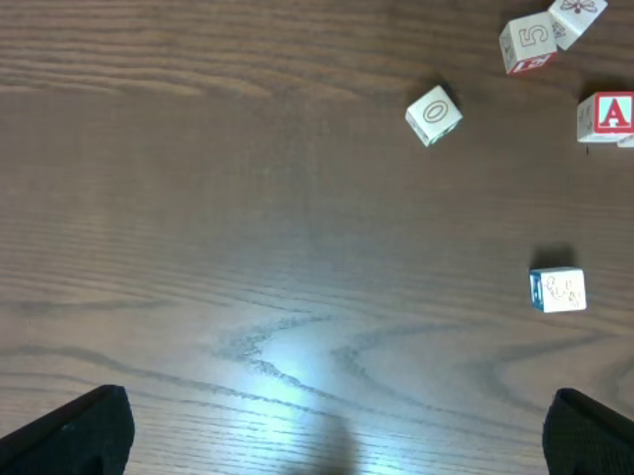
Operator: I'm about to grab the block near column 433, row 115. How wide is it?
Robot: approximately 34 mm
